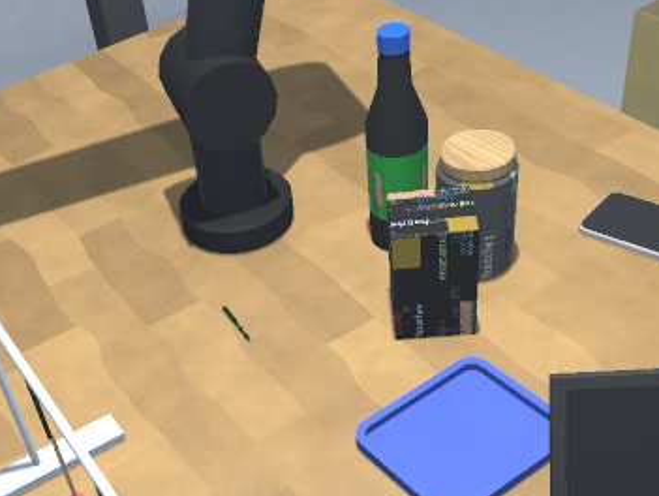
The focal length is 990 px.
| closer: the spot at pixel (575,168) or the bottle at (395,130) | the bottle at (395,130) |
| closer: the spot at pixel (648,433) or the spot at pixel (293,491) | the spot at pixel (648,433) |
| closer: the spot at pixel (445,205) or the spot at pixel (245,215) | the spot at pixel (445,205) |
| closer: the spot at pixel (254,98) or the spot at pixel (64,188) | the spot at pixel (254,98) |
